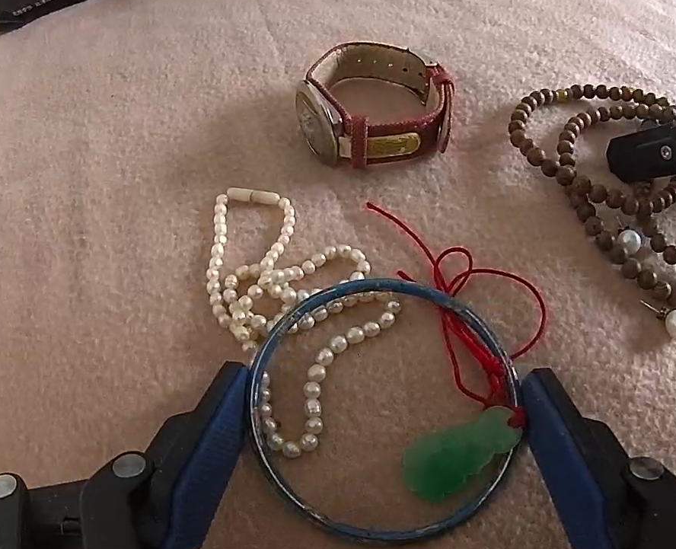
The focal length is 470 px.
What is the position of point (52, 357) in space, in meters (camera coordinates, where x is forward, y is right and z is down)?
(0.127, -0.091, 0.027)

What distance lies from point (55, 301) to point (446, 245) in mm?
131

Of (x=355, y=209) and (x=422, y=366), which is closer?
(x=422, y=366)

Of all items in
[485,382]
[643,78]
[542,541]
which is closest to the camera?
[542,541]

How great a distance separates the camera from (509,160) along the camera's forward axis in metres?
0.160

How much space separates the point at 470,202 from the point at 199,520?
0.124 metres

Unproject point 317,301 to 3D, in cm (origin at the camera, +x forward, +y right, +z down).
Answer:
(13.1, -0.6, 0.8)

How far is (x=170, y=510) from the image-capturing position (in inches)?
2.65

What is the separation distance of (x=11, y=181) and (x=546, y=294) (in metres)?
0.220

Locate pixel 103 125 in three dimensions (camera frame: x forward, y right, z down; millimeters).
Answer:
(186, -107, -65)

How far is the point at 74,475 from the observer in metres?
0.107

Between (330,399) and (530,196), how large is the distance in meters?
0.096

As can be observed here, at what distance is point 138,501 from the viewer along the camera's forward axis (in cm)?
6.8

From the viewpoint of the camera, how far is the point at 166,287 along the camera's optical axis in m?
0.139

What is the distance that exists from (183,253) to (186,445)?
3.07 inches

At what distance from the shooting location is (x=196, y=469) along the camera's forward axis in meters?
0.078

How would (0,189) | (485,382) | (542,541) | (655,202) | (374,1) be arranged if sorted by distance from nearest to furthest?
(542,541), (485,382), (655,202), (0,189), (374,1)

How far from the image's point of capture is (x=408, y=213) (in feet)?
0.491

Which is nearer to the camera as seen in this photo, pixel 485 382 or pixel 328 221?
pixel 485 382

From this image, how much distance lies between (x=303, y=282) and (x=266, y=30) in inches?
6.16

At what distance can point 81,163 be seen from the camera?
173 mm

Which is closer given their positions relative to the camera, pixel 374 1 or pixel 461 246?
pixel 461 246

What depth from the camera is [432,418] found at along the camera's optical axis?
11.4 centimetres
